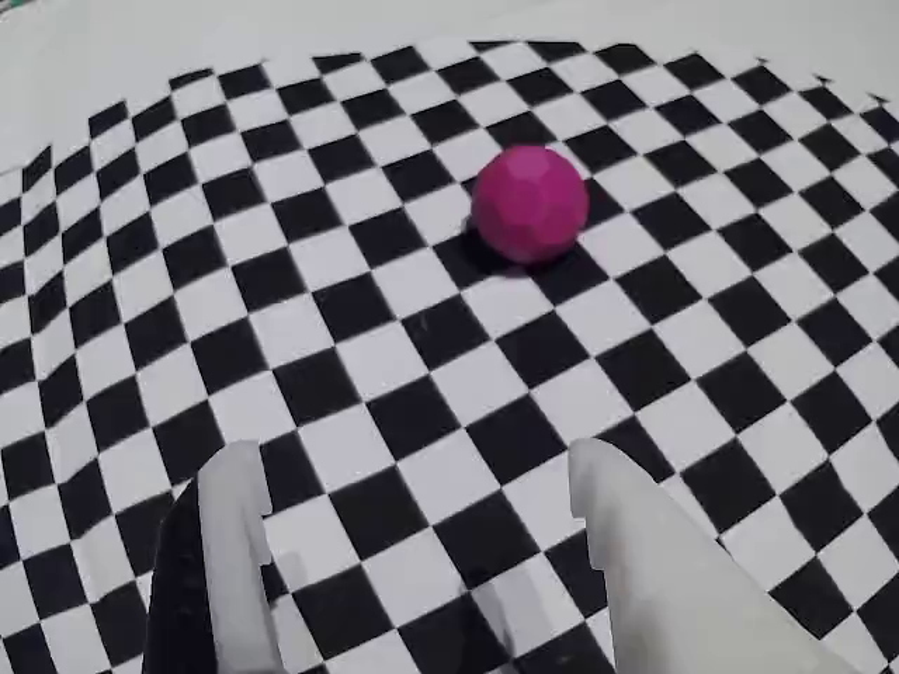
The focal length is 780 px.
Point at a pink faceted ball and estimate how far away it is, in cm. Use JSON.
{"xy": [528, 204], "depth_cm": 20.8}
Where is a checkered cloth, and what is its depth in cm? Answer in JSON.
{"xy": [245, 259], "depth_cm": 22.8}
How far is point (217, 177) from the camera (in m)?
0.247
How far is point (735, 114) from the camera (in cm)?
27.0
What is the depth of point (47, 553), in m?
0.176
